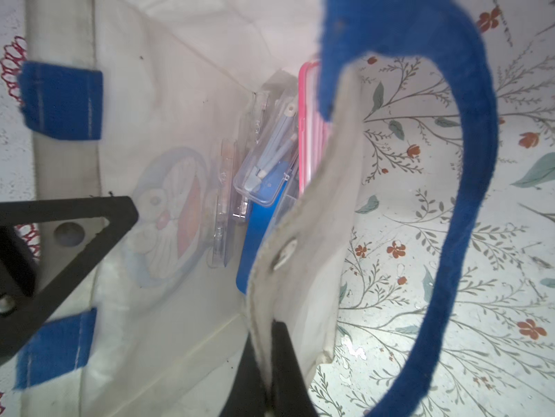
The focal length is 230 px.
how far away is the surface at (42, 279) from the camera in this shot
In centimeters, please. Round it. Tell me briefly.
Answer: In this image, the depth of the surface at (42, 279) is roughly 11 centimeters.
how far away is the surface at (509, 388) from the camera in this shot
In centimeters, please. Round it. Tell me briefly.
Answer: In this image, the depth of the surface at (509, 388) is roughly 20 centimeters.
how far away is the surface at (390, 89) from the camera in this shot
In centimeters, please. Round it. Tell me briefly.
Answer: In this image, the depth of the surface at (390, 89) is roughly 25 centimeters.
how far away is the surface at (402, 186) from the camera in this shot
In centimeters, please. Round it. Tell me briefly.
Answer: In this image, the depth of the surface at (402, 186) is roughly 24 centimeters.
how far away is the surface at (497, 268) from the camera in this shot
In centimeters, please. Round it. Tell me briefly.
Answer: In this image, the depth of the surface at (497, 268) is roughly 20 centimeters.
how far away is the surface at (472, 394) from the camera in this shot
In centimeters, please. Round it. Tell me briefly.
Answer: In this image, the depth of the surface at (472, 394) is roughly 21 centimeters.
